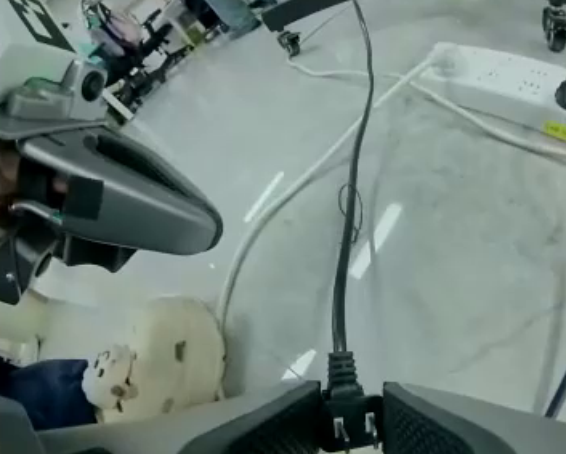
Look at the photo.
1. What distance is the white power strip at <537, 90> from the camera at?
around 12.7 centimetres
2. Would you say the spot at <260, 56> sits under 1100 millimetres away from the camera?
yes
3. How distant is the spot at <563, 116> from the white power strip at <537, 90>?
around 3.6 centimetres
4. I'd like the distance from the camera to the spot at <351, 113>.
around 28.0 centimetres
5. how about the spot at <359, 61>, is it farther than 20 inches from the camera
no
